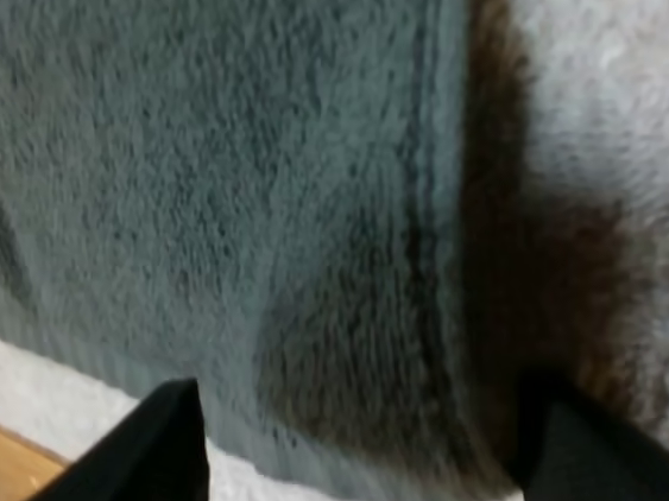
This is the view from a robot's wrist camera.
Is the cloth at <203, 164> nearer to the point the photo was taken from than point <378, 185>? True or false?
false
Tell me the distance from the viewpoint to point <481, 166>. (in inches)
4.0 in
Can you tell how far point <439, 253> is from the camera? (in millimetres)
108 mm
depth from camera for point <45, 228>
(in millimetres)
183 mm
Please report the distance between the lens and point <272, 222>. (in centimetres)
12.9 cm
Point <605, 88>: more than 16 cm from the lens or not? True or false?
false
